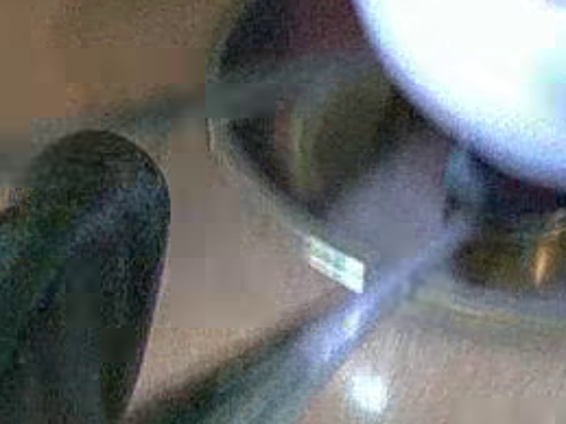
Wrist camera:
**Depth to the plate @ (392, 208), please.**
About 21.9 centimetres from the camera.

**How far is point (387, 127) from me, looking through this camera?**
Depth: 23.9 centimetres.

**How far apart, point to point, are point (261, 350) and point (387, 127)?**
About 7.6 centimetres, straight-line.

